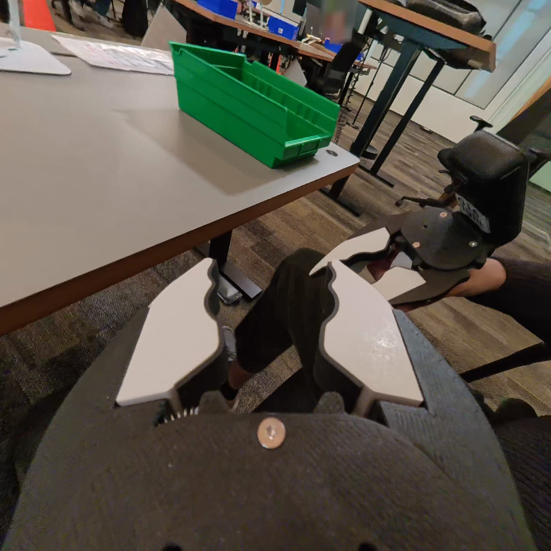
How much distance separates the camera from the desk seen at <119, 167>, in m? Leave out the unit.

0.315

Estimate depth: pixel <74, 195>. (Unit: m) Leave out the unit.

0.259

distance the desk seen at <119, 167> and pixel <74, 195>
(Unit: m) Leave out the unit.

0.082

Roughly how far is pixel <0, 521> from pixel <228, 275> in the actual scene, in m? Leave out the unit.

0.910

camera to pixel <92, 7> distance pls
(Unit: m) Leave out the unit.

3.309

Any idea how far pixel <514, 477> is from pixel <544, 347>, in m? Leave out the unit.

0.550

